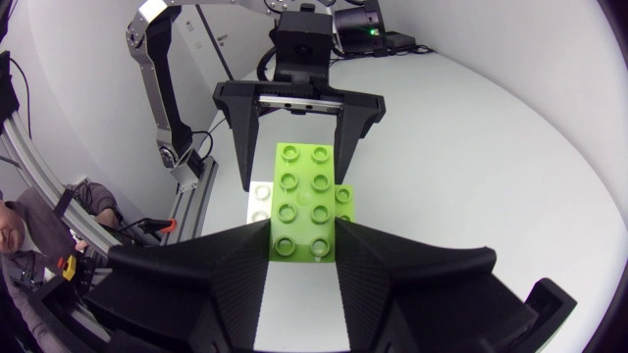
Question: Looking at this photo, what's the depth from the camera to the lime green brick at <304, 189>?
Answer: around 5 inches

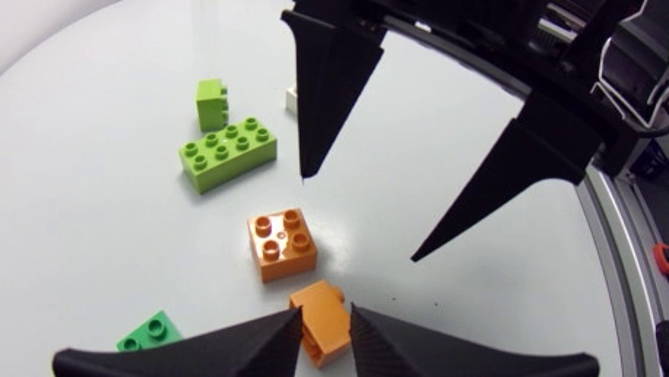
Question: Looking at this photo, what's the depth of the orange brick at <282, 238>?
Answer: around 7 inches

